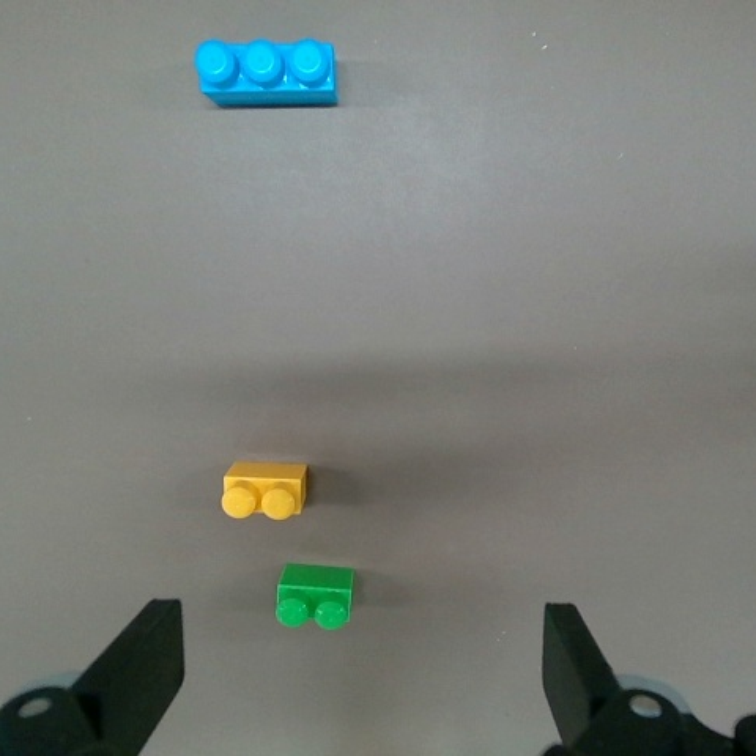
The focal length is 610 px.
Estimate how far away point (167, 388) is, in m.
0.513
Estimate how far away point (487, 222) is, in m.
0.493
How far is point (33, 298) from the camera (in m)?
0.492
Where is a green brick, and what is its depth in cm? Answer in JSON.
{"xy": [314, 591], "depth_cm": 51.4}
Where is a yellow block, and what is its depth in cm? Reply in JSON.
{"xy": [259, 487], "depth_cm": 49.4}
